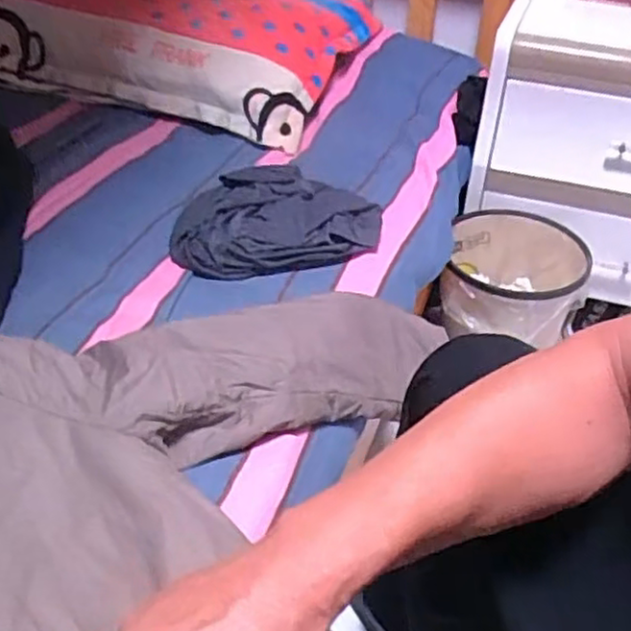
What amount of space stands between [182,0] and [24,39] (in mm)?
275

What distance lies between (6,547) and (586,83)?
975mm

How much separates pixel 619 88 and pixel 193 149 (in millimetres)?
650

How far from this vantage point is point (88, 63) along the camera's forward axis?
4.028 feet

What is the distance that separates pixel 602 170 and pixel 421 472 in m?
0.877

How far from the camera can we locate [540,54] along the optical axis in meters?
1.027

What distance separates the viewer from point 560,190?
1111mm

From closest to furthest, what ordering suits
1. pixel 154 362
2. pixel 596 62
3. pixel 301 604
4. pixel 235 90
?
pixel 301 604 < pixel 154 362 < pixel 596 62 < pixel 235 90

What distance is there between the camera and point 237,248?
837mm

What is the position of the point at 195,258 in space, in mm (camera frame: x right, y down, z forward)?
(-145, -67, 858)

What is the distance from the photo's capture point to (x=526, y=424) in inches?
14.60

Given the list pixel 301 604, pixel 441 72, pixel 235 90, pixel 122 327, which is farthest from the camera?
pixel 441 72

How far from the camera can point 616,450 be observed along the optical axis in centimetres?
37.3

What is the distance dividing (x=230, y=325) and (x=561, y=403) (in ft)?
1.291

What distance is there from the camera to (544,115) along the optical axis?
1.067 metres

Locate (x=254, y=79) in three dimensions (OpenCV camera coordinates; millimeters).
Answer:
(-95, -370, 1134)

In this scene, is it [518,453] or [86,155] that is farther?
[86,155]

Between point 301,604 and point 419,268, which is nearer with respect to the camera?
point 301,604

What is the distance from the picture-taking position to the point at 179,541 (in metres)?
0.495

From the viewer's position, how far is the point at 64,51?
1.231 metres

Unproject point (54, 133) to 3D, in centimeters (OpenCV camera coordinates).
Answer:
(-39.7, -27.5, 111.0)

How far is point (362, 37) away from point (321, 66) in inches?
6.07

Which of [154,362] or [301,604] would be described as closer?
[301,604]
